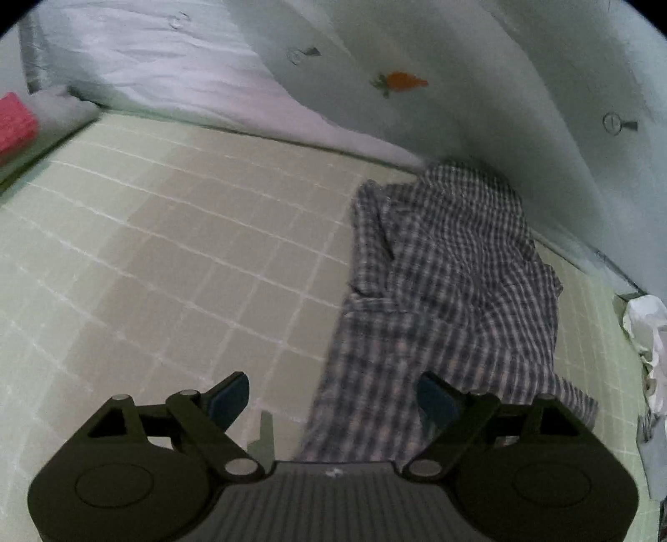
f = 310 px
Query: How far from the camera would you say the carrot-print sheet located at (500, 84) is? I need it in cm.
Result: Its depth is about 24.8 centimeters.
Query: distance from camera to the green gridded mattress located at (187, 250)? I need it in cm.
Result: Around 25.9 centimeters.
Query: How far away does point (194, 210) sit from the point where this was shot? I need it in cm.
Result: About 28.5 centimeters from the camera.
Query: From this vantage point, how far off is the checked shirt located at (450, 292)? I need it in cm.
Result: 25.1 centimeters.
Query: Point (521, 61) closer than 40 centimeters to the lens? Yes or no?
Result: Yes
